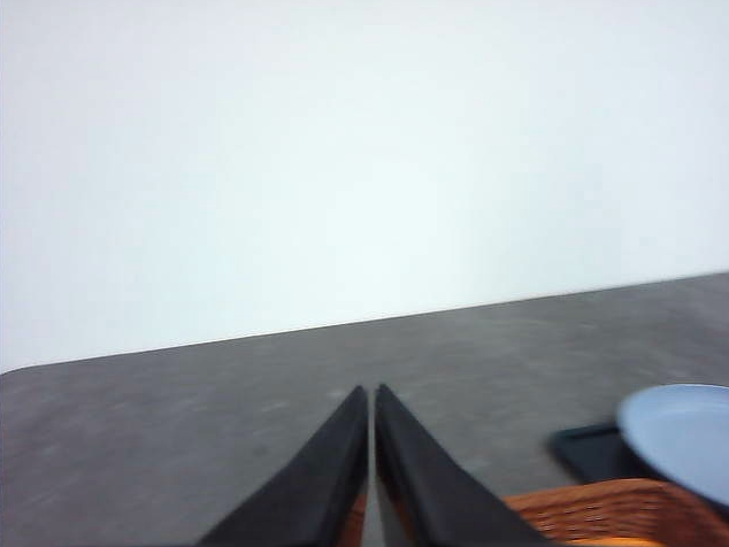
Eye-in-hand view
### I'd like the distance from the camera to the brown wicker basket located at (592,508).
About 36.6cm

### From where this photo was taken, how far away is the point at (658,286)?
About 93.8cm

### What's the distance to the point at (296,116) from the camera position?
About 71.6cm

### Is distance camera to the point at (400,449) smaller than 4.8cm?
No

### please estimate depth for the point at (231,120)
About 69.8cm

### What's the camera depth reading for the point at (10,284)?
About 69.4cm

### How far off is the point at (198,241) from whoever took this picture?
About 73.5cm

